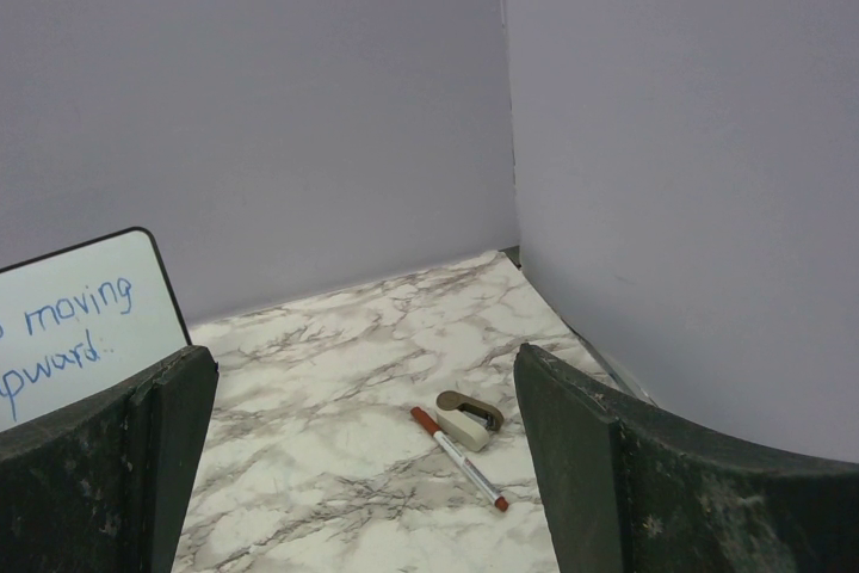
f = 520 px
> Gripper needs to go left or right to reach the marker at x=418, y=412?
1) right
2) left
1) right
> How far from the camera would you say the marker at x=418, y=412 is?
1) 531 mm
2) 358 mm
1) 531 mm
